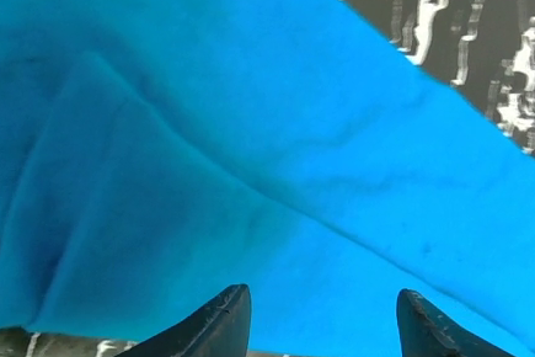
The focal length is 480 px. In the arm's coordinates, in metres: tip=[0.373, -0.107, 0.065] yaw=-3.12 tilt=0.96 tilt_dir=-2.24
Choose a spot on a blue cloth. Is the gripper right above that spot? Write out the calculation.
Blue cloth: at (174, 123)
Spot straight below the gripper: (251, 278)
Gap right in the picture: about -0.026 m
Gap up in the picture: about 0.055 m
Picture right, in the arm's axes = (cos(yaw), sin(yaw)) = (cos(-3.12), sin(-3.12)) = (-1.000, -0.022)
Picture up, in the arm's axes = (-sin(yaw), cos(yaw)) = (0.022, -1.000)
Move = gap right * picture right + gap up * picture up = -0.026 * (-1.000, -0.022) + 0.055 * (0.022, -1.000) = (0.027, -0.054) m
Goal = tip + move = (0.373, -0.107) + (0.027, -0.054) = (0.400, -0.161) m
Length of the move = sqrt(0.027^2 + (-0.054)^2) = 0.060 m
Lined up (within 0.02 m)? 0.060 >= 0.02, so no
